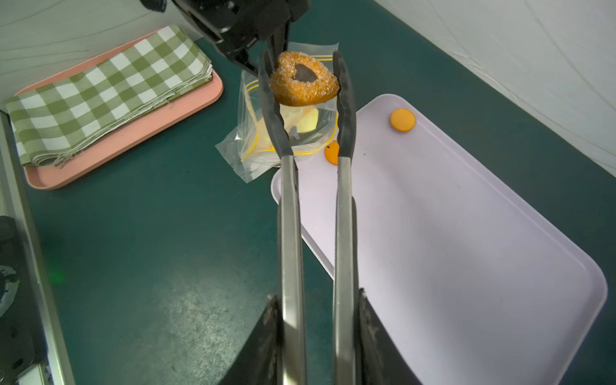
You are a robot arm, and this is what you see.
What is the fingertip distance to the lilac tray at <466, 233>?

~29.5 cm

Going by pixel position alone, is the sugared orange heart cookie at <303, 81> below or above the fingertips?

Above

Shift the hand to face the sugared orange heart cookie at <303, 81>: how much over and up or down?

Left by 0.9 cm and up by 8.3 cm

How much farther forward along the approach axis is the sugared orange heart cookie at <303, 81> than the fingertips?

~8.2 cm

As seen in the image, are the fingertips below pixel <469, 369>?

No

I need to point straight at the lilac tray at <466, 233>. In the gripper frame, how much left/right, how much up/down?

Right by 20.8 cm and down by 10.1 cm

